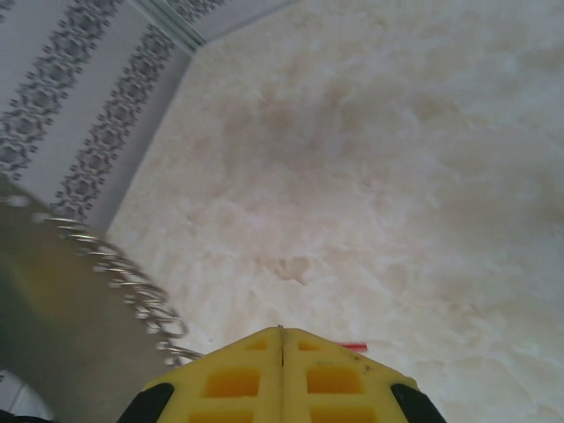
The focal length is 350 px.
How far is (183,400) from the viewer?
6.0 cm

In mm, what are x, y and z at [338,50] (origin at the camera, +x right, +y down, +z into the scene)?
(73, -212, 444)

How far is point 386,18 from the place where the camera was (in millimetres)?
408

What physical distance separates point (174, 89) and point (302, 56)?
447 mm

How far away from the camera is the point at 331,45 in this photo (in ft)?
1.506

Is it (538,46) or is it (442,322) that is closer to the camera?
(442,322)

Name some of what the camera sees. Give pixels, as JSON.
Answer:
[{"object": "keyring", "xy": [115, 264]}]

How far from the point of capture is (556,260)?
21.1 centimetres

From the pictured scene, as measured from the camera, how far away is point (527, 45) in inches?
11.02

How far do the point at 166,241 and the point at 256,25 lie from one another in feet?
1.408

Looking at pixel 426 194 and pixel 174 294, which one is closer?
pixel 426 194

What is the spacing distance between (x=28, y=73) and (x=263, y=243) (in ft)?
1.929

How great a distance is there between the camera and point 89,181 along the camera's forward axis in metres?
0.719

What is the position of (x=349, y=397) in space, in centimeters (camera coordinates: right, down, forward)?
(1.2, 3.2, 6.0)

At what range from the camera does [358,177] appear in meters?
0.339

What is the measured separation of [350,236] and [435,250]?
0.078 metres

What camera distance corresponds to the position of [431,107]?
317mm

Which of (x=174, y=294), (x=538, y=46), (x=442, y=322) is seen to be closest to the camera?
(x=442, y=322)
